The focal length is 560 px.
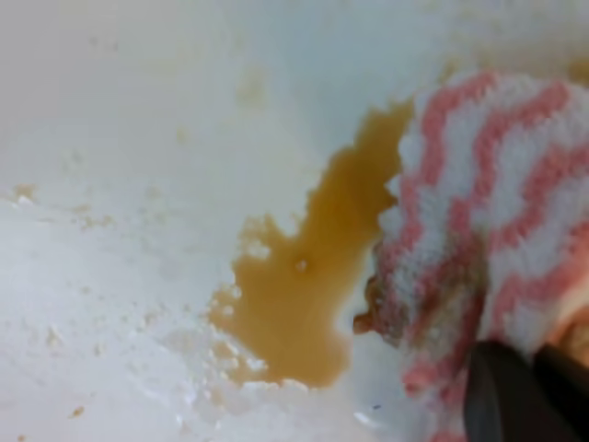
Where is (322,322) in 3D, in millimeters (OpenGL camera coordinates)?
(11, -24, -158)

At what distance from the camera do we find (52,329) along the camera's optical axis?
177mm

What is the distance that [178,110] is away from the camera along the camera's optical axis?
0.150 meters

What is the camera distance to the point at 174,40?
146 millimetres

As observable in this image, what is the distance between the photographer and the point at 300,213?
0.496 ft

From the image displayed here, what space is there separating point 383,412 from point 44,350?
107 mm

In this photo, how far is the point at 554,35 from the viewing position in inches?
5.17

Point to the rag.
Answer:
[497,212]

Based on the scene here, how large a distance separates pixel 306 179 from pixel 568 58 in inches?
2.67

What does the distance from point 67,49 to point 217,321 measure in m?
0.086

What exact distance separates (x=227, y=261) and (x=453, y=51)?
0.080 m

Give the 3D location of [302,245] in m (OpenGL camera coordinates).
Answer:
(0.005, -0.002, -0.153)

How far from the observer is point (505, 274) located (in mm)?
100

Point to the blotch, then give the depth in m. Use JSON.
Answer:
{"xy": [294, 295], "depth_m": 0.158}

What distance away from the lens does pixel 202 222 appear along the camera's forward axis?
0.515 feet

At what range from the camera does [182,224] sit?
15.8 cm
